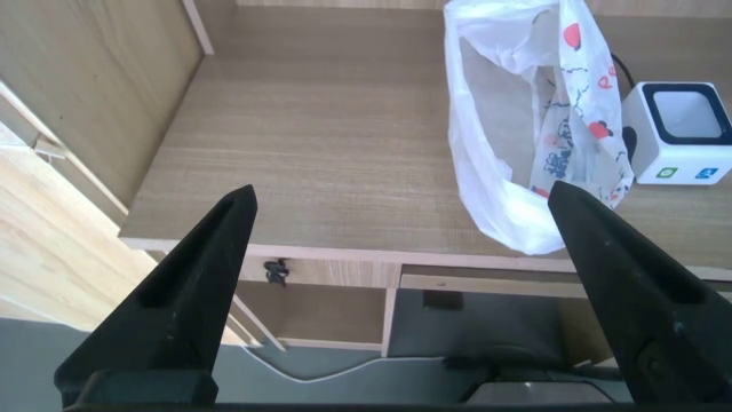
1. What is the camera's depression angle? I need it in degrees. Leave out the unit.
56
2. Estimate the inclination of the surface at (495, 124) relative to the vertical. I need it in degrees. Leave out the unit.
85
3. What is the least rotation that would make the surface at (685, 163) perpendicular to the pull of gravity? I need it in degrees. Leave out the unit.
80
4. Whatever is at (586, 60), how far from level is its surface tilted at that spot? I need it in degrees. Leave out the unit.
44
